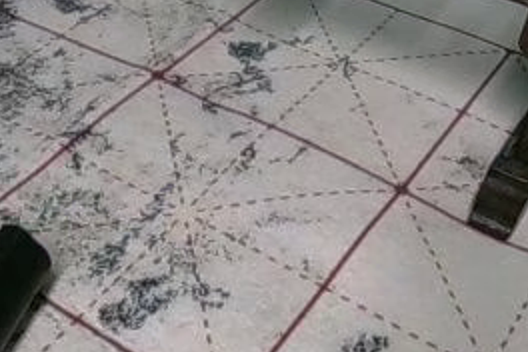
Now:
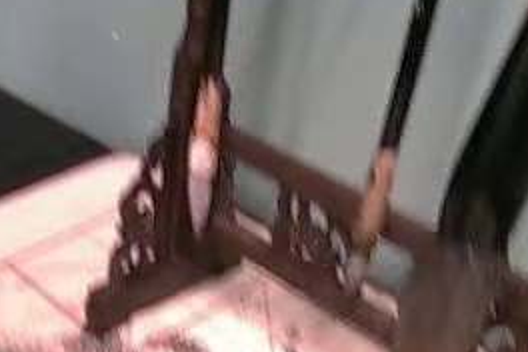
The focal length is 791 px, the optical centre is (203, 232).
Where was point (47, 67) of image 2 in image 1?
out of view
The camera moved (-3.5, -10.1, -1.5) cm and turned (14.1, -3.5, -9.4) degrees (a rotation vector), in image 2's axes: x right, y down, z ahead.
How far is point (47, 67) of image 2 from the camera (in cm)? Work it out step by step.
In image 1: out of view, so can't triangulate
Depth by eye ≈ 68.7 cm
